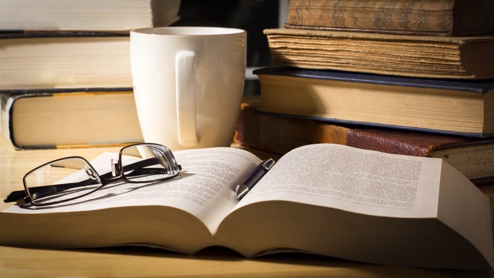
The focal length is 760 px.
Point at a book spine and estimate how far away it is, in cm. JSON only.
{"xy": [309, 134], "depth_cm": 72.5}
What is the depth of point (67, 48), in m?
0.741
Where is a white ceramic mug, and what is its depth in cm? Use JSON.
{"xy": [187, 84], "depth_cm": 65.6}
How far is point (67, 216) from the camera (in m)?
0.515
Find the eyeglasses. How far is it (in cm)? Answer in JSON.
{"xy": [89, 180], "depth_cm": 56.5}
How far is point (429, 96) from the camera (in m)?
0.657
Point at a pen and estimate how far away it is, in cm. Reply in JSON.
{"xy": [253, 178], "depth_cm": 58.1}
